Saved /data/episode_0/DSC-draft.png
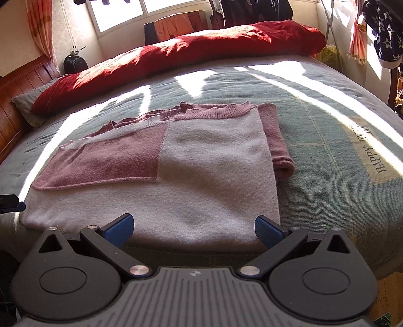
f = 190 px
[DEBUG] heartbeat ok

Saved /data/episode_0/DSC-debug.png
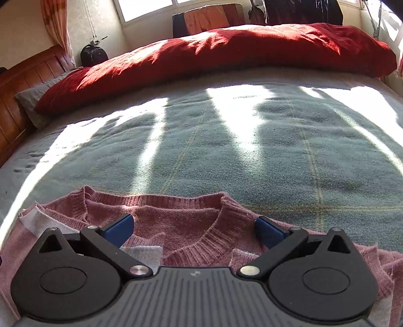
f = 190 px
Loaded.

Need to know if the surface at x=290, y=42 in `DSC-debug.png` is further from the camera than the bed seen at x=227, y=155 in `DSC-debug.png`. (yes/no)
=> Yes.
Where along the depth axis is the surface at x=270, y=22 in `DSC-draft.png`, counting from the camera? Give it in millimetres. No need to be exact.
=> 711
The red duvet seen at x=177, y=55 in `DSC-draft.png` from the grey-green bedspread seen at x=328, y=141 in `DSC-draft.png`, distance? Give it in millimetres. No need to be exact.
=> 715
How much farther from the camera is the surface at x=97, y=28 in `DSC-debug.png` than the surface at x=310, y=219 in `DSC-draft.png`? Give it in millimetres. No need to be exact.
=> 1295
